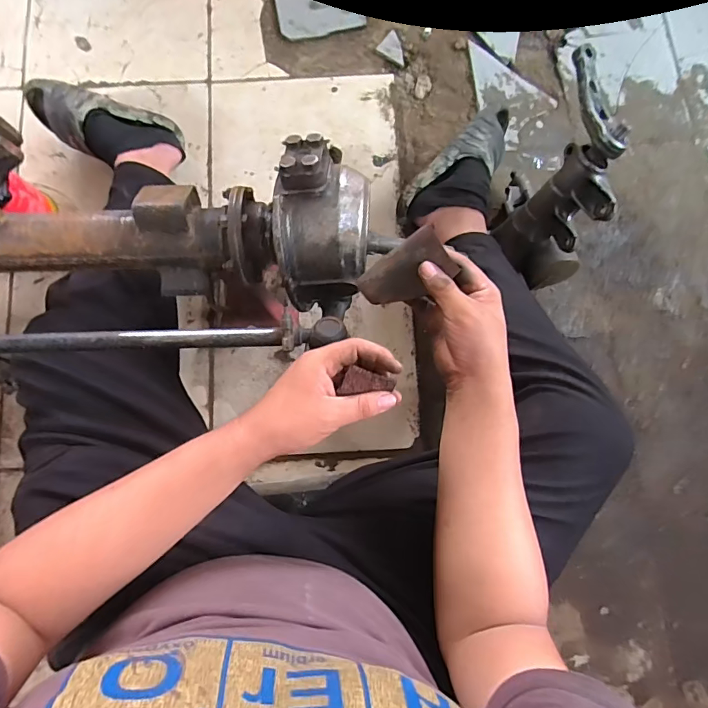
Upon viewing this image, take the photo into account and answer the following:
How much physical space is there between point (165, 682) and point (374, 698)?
12.5 cm

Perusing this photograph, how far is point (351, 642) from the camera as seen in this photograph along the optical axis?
33.9cm

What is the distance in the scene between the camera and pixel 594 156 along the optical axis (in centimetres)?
61.5

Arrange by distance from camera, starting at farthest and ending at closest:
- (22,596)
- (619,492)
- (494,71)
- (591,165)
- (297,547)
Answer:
(494,71), (619,492), (591,165), (297,547), (22,596)

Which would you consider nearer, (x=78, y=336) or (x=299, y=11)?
(x=78, y=336)

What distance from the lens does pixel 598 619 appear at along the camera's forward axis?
29.94 inches

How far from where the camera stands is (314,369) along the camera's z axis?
395 millimetres

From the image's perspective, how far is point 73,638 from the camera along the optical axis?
0.39 m

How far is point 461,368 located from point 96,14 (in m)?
1.06

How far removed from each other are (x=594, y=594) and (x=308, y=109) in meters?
1.06

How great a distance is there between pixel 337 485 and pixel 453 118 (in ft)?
2.46

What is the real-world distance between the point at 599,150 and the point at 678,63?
1.616 ft

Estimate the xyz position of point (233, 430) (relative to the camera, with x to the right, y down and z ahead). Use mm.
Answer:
(-105, 66, 389)

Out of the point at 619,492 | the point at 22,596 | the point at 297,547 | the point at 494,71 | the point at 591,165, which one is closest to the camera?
the point at 22,596

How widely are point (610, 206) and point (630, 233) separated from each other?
267mm

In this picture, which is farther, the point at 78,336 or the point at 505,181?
the point at 505,181

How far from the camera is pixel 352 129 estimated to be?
90.1 centimetres

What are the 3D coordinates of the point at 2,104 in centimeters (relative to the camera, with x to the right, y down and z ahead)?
(-70.3, -49.9, 89.2)

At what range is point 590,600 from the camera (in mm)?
771

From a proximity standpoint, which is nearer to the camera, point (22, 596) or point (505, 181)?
point (22, 596)

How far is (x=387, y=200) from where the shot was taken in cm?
89.2

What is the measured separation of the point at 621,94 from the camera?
0.87 meters

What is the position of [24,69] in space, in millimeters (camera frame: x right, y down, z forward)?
(-667, -576, 902)
